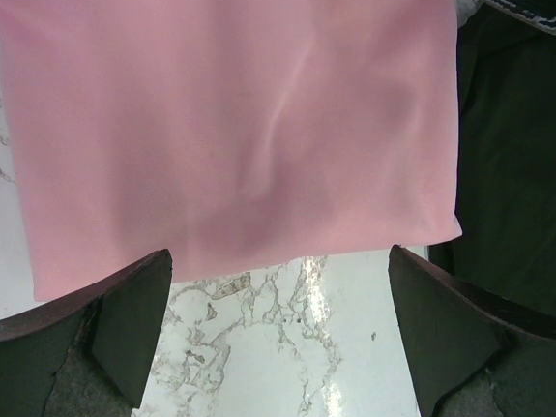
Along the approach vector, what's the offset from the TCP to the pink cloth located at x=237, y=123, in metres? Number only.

0.082

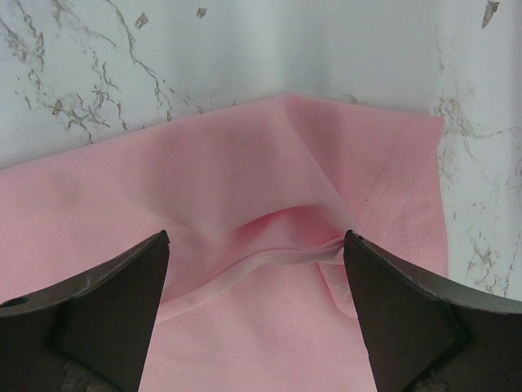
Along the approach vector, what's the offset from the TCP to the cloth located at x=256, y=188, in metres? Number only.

0.024

